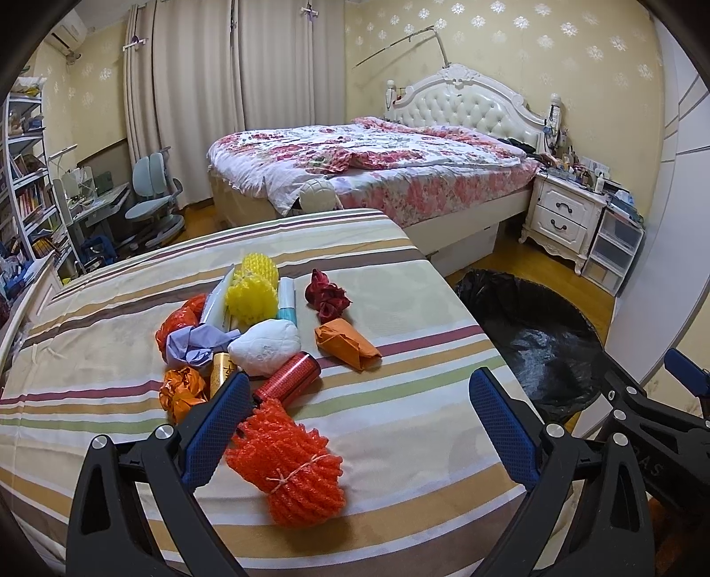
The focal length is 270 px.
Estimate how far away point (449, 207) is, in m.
1.015
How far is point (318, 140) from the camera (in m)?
1.246
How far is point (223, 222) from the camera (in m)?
2.052
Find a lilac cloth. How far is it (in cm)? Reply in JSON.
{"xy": [191, 345], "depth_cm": 18.8}
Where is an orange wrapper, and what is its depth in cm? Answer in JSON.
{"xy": [336, 337], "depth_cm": 21.3}
